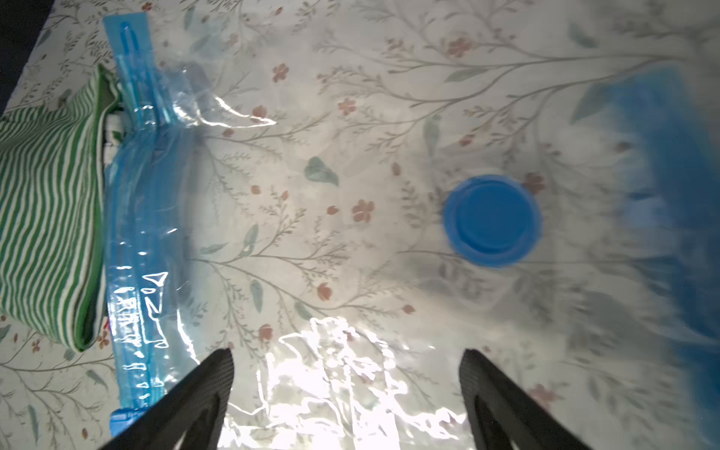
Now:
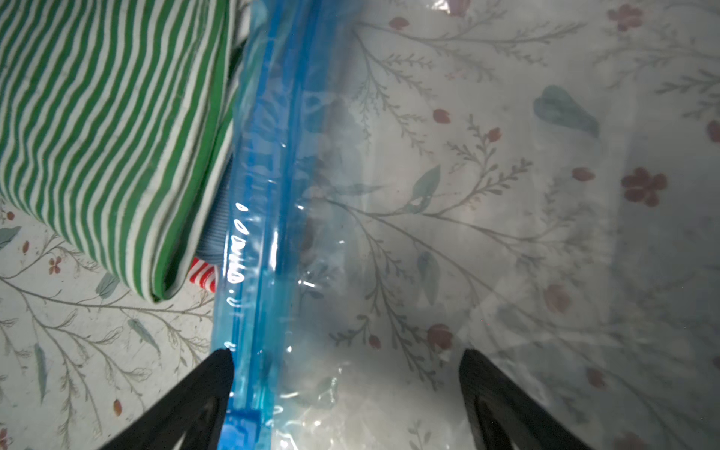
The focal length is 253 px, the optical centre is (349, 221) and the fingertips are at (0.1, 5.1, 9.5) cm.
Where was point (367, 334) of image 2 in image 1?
[226, 342]
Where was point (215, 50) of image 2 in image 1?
[93, 197]
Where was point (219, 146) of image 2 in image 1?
[104, 251]
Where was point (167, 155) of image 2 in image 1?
[75, 263]
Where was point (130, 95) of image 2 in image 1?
[56, 228]
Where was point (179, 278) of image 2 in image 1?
[94, 334]
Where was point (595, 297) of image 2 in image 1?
[344, 286]
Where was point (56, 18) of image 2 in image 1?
[9, 189]
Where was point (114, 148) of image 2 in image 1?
[49, 264]
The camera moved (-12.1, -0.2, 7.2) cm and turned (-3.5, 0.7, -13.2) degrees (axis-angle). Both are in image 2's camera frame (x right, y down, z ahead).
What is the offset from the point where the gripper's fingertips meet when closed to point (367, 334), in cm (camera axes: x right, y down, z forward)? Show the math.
Match in image 1: (226, 342)
Lens distortion: small
Corrected for the turn = (226, 342) rotated by (3.5, -0.7, 13.2) degrees = (203, 294)
Parallax in x = 203 - 367 = -164 px
Pixels from centre = 203 - 349 = -146 px
Depth = (focal length * move right - pixels from centre * move ahead) / parallax = (253 * (-12.1) - (-146) * 7.2) / (-164) = (-3061.3 - (-1051.2)) / (-164) = -2010.1 / (-164) = 12.3 cm
Right of the camera ≈ 0.9 cm
Down from the camera ≈ 5.1 cm
From the fingertips = (right, down, depth) - fingertips = (0.9, 5.1, 12.3) - (0.1, 5.1, 9.5) = (0.8, 0.0, 2.8) cm
Between the fingers? no
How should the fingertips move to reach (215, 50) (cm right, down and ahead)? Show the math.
Match in image 1: (93, 197)
Lens distortion: small
Corrected for the turn = (93, 197) rotated by (3.5, -0.7, 13.2) degrees = (97, 121)
Parallax in x = 97 - 215 = -118 px
Pixels from centre = 97 - 349 = -252 px
Depth = (focal length * move right - pixels from centre * move ahead) / parallax = (253 * (-12.1) - (-252) * 7.2) / (-118) = (-3061.3 - (-1814.4)) / (-118) = -1246.9 / (-118) = 10.6 cm
Right of the camera ≈ -5.6 cm
Down from the camera ≈ -6.7 cm
From the fingertips = (right, down, depth) - fingertips = (-5.6, -6.7, 10.6) - (0.1, 5.1, 9.5) = (-5.7, -11.8, 1.1) cm
Between the fingers? no
